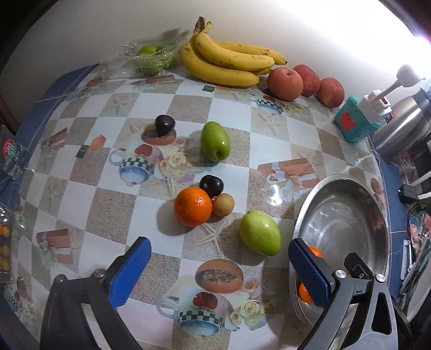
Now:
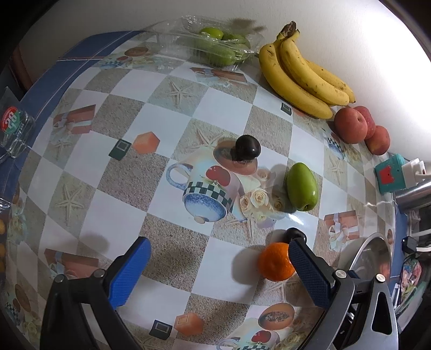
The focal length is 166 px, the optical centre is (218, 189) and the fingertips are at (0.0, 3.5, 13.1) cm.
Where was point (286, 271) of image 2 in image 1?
[191, 209]
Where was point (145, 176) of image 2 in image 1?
[96, 163]
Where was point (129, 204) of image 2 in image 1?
[87, 184]
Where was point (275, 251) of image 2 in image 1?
[180, 193]
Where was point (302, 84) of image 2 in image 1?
[218, 63]
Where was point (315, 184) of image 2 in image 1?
[225, 135]
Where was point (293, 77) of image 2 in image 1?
[210, 61]
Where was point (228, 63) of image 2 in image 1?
[157, 70]
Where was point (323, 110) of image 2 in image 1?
[244, 77]
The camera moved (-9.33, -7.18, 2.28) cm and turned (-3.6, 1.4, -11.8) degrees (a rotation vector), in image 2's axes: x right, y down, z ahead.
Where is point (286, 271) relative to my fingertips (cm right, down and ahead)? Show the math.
Match in image 1: (191, 209)
Lens distortion: too large to triangulate
Depth by eye ≈ 13.0 cm
Right of the camera ≈ 6.2 cm
Down from the camera ≈ 7.5 cm
Offset = (right, down, depth) − fingertips = (6.2, 7.5, 13.0) − (0.0, 3.5, 13.1) = (6.2, 4.0, -0.1) cm
Between the fingers? no
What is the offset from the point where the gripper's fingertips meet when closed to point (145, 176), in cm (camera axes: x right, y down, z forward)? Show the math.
Match in image 1: (96, 163)
Lens distortion: too large to triangulate
Depth by eye ≈ 16.0 cm
Right of the camera ≈ -7.6 cm
Down from the camera ≈ -1.4 cm
Offset = (right, down, depth) − fingertips = (-7.6, -1.4, 16.0) − (0.0, 3.5, 13.1) = (-7.6, -4.9, 2.9) cm
Between the fingers? no
